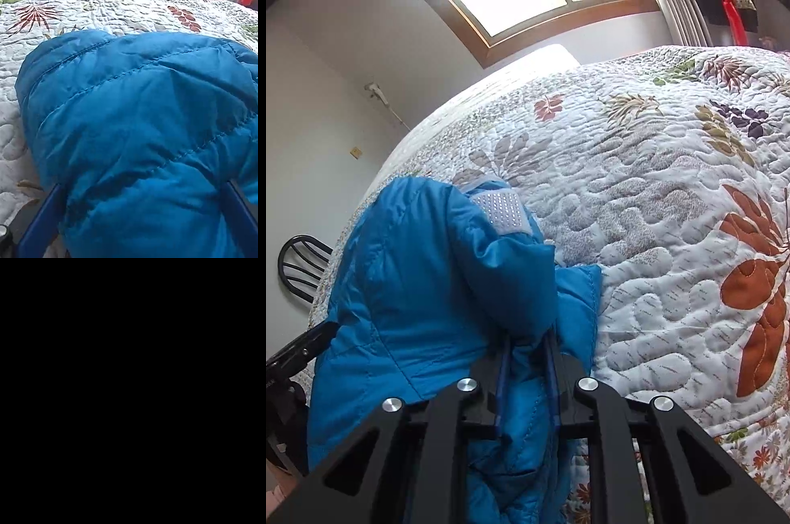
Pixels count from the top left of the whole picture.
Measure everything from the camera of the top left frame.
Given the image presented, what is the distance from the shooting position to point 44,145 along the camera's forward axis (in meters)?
0.124

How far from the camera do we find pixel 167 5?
0.421 metres

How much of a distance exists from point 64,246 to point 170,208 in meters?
0.090

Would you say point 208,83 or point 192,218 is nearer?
point 192,218

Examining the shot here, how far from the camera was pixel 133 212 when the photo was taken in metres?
0.097

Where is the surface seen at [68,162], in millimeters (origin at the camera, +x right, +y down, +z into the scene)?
(-31, 17, 113)

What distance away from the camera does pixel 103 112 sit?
118 mm

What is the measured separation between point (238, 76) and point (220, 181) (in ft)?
0.218

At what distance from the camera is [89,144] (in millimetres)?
112

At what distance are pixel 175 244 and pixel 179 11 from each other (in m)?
0.437

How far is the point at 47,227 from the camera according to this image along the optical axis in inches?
3.46

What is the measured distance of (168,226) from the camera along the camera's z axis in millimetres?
94

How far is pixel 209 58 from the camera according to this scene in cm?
13.7

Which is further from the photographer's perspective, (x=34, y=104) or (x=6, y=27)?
(x=6, y=27)

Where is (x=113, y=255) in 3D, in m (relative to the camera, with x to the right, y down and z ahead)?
(-0.008, 0.057, 0.093)

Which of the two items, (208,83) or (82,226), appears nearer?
(82,226)

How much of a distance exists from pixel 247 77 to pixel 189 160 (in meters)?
0.070
